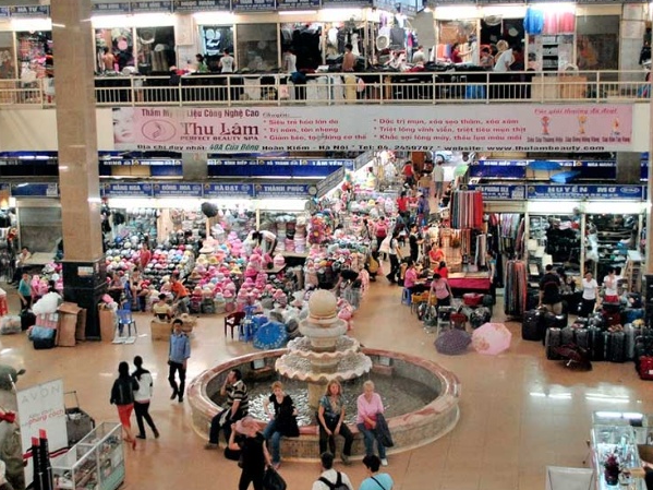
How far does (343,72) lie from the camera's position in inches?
900

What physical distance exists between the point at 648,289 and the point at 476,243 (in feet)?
14.2

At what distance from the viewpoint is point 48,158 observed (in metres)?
28.5

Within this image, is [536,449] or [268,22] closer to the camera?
[536,449]

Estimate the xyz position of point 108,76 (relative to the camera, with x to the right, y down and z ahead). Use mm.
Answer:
(-4817, -3713, 23863)

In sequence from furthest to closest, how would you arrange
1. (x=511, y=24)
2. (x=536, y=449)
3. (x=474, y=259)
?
1. (x=511, y=24)
2. (x=474, y=259)
3. (x=536, y=449)

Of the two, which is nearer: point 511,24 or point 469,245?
point 469,245

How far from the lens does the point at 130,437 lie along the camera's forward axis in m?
14.1

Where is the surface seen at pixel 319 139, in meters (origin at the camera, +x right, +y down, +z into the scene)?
(-0.14, -2.15, 22.19)

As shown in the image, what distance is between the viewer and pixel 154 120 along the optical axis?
22591 millimetres

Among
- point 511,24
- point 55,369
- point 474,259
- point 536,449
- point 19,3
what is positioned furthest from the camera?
point 19,3

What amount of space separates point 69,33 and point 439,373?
9.18m

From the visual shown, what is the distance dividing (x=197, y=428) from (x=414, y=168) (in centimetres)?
2223

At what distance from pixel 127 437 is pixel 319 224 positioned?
35.7 ft

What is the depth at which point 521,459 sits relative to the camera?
45.1 feet

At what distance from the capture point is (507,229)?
23.3 meters

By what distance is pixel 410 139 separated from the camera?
21883mm

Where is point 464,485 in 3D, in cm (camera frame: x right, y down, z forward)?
(164, 284, 1297)

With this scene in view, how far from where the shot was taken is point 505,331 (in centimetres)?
1877

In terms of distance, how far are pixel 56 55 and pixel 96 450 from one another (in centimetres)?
977

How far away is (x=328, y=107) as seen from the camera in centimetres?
2202

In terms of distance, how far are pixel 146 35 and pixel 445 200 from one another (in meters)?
9.14

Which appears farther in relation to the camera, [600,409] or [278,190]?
[278,190]
